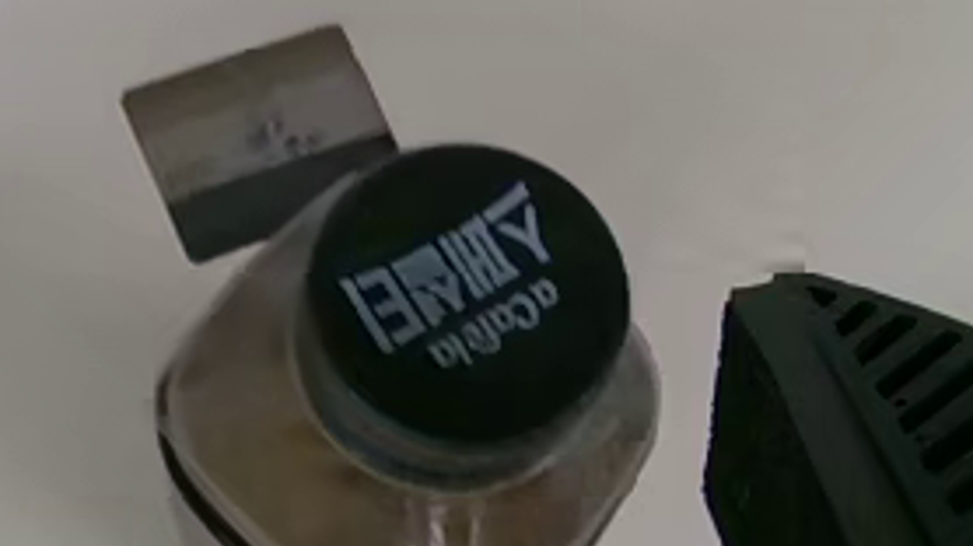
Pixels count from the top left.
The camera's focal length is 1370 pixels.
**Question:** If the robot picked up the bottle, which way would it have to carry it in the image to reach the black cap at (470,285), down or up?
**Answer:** Up

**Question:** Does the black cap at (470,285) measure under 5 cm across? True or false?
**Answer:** True

